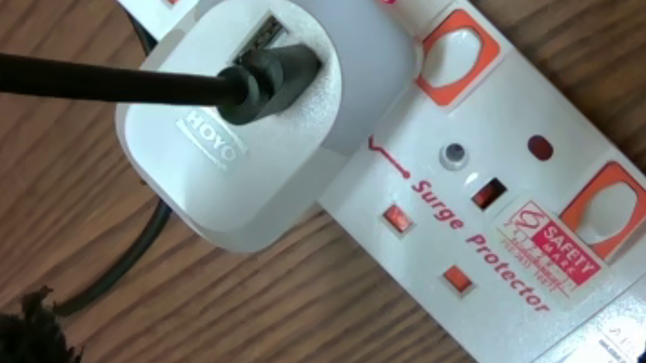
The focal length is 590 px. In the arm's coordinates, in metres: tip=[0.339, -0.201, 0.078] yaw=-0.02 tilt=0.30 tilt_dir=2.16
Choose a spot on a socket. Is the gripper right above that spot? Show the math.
Socket: at (521, 200)
Spot straight below the gripper: (410, 219)
Offset right in the picture ≈ 0.028 m
Offset up in the picture ≈ 0.008 m
Picture right, in the arm's axes = (cos(yaw), sin(yaw)) = (cos(-0.02), sin(-0.02)) = (1.000, -0.020)
Picture up, in the arm's axes = (-sin(yaw), cos(yaw)) = (0.020, 1.000)
Move = offset right · picture right + offset up · picture up = 0.028 · (1.000, -0.020) + 0.008 · (0.020, 1.000) = (0.028, 0.007) m
New position = tip + move = (0.339, -0.201) + (0.028, 0.007) = (0.367, -0.194) m
Distance to move = √(0.028² + 0.007²) = 0.029 m
Lined up (within 0.02 m)? 0.029 ≥ 0.02, so no
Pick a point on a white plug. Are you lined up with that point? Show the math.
White plug: at (196, 175)
Spot straight below the gripper: (410, 219)
Offset right in the picture ≈ -0.042 m
Offset up in the picture ≈ 0.018 m
Picture right, in the arm's axes = (cos(yaw), sin(yaw)) = (cos(-0.02), sin(-0.02)) = (1.000, -0.020)
Picture up, in the arm's axes = (-sin(yaw), cos(yaw)) = (0.020, 1.000)
Move = offset right · picture right + offset up · picture up = -0.042 · (1.000, -0.020) + 0.018 · (0.020, 1.000) = (-0.042, 0.019) m
New position = tip + move = (0.339, -0.201) + (-0.042, 0.019) = (0.297, -0.182) m
Distance to move = √((-0.042)² + 0.019²) = 0.046 m
Lined up (within 0.02 m)? 0.046 ≥ 0.02, so no
